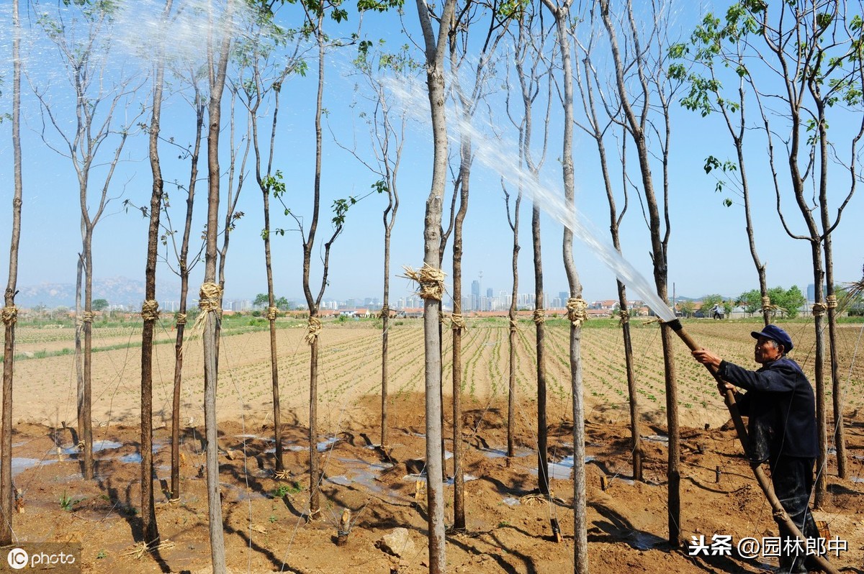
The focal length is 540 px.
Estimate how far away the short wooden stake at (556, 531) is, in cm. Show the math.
Edges: (553, 517), (559, 542)
True size ≈ 33.6 cm
Size in pixels = √((559 - 553)² + (542 - 517)²) = 26 px
Depth = focal length · true size / size in pixels = 540 · 33.6 / 26 = 697.8 cm
